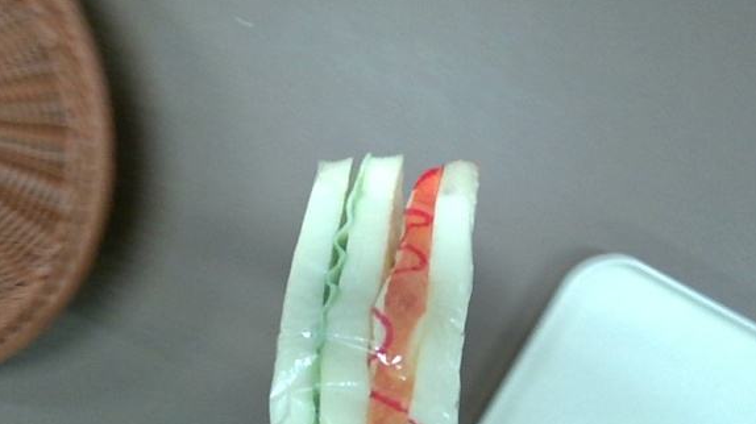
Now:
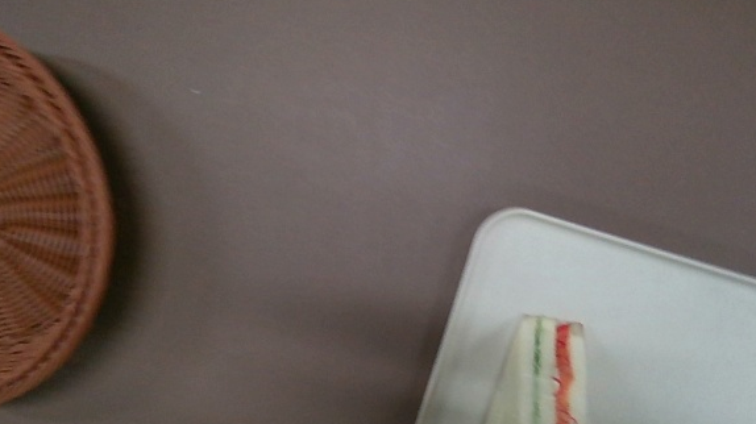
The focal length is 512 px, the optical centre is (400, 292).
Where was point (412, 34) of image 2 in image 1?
[544, 4]
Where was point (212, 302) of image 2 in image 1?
[222, 296]
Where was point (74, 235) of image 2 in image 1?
[57, 180]
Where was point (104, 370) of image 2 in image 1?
[73, 353]
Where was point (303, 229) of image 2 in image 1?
hidden
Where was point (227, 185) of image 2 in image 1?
[265, 153]
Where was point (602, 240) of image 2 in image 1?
[716, 311]
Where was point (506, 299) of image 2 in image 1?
[584, 359]
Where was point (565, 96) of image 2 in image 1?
[718, 125]
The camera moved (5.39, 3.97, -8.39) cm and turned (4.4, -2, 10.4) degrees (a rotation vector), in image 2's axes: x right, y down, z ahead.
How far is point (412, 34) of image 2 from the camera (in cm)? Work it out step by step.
Match in image 1: (544, 4)
Lens distortion: small
With the camera's turn undone = (544, 4) rotated by (-4.4, 2, -10.4) degrees = (508, 30)
Shift in x = 508 - 412 = 96 px
Pixels from centre = 508 - 400 = 108 px
Depth = (focal length × move right - pixels from centre × move ahead) / shift = (512 × 5.39 - 108 × (-8.39)) / 96 = (2759.68 - (-906.12)) / 96 = 3665.8 / 96 = 38.2 cm
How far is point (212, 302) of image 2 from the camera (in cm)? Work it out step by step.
Match in image 1: (222, 296)
Lens distortion: small
With the camera's turn undone = (222, 296) rotated by (-4.4, 2, -10.4) degrees = (248, 365)
Shift in y = 365 - 302 = 63 px
Pixels from centre = 365 - 292 = 73 px
Depth = (focal length × move down - pixels from centre × move ahead) / shift = (512 × 3.97 - 73 × (-8.39)) / 63 = (2032.64 - (-612.47)) / 63 = 2645.11 / 63 = 42.0 cm
